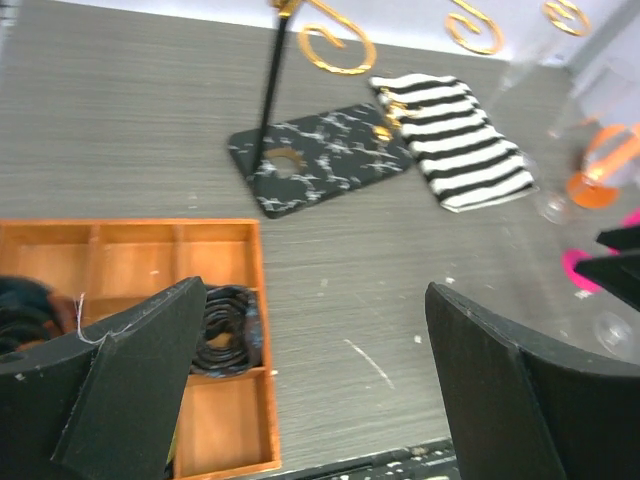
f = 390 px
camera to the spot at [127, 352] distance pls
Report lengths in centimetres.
8.9 cm.
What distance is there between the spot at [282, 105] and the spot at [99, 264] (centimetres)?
36.6 cm.
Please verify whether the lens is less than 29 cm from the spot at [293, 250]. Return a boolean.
False
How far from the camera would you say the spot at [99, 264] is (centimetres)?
41.8 cm.
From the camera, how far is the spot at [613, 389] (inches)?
2.2 in.
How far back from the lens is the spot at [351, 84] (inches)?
27.4 in.
